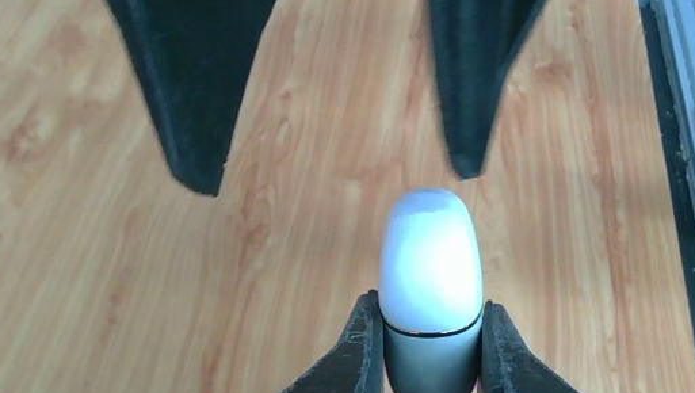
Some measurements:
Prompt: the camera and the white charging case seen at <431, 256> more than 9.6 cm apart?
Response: Yep.

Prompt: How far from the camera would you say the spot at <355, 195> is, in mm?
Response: The distance from the camera to the spot at <355, 195> is 496 mm.

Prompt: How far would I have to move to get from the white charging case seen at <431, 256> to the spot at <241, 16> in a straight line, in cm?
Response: Taking depth into account, the white charging case seen at <431, 256> and the spot at <241, 16> are 9.2 cm apart.

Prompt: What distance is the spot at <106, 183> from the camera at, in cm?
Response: The distance from the camera to the spot at <106, 183> is 48.9 cm.

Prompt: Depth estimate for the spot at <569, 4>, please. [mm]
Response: Looking through the camera, the spot at <569, 4> is about 669 mm away.

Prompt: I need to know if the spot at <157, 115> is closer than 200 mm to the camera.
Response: Yep.

